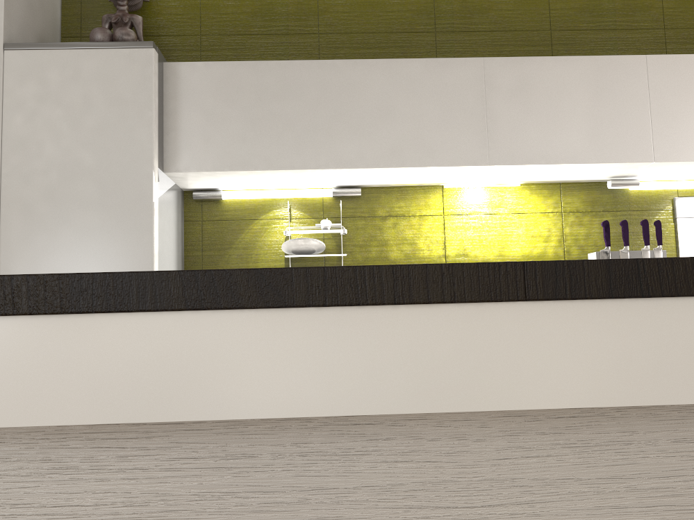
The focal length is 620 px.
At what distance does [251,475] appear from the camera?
3.24 feet

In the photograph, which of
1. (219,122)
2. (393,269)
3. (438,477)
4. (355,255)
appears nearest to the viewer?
(393,269)

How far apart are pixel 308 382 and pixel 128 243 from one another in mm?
1546

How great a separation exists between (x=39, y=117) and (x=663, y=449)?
215 cm

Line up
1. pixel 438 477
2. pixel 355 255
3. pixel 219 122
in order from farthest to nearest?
pixel 355 255 > pixel 219 122 > pixel 438 477

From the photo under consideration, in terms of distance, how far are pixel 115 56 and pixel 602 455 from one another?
203cm

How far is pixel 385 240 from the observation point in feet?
8.72

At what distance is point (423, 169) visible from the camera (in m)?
2.39

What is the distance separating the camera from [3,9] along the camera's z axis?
2216 mm

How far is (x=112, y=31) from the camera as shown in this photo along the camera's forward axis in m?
2.71

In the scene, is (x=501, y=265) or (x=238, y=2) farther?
(x=238, y=2)

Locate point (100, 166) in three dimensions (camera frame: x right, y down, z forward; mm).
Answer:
(-873, -332, 2177)

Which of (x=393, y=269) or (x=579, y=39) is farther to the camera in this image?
(x=579, y=39)

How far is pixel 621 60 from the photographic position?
7.94ft

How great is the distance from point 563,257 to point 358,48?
1.29m

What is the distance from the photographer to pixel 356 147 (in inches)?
92.6

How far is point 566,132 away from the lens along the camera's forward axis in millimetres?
2386

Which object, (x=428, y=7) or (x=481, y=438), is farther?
(x=428, y=7)

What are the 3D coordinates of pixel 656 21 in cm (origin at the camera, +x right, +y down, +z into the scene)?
(140, -108, 280)

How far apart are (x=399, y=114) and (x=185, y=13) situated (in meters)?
1.12

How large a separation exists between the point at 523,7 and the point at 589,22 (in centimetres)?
31

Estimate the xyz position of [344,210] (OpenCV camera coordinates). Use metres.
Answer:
(-0.01, -0.21, 2.66)

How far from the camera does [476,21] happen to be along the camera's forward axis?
9.07ft
